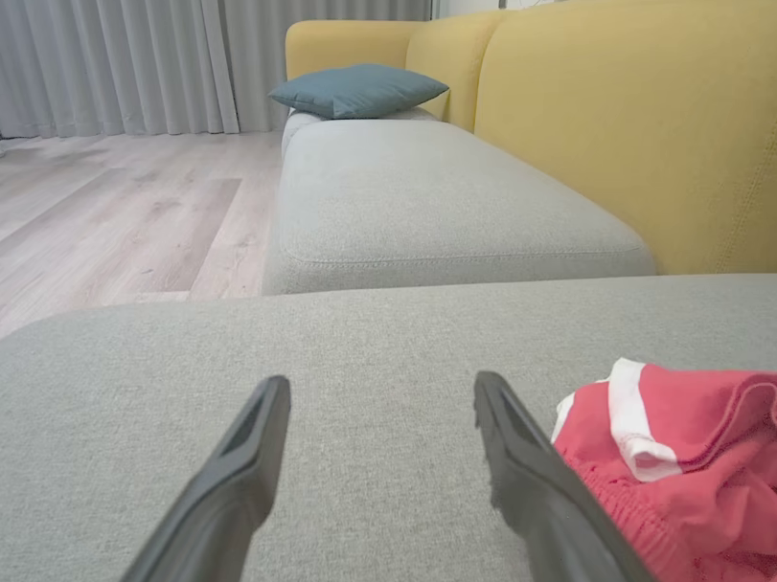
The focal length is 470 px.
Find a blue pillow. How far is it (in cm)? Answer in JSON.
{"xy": [364, 91], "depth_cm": 154.9}
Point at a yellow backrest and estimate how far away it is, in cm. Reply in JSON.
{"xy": [743, 108], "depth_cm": 56.2}
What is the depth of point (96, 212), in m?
1.809
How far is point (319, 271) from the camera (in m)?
0.605
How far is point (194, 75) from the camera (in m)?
3.182
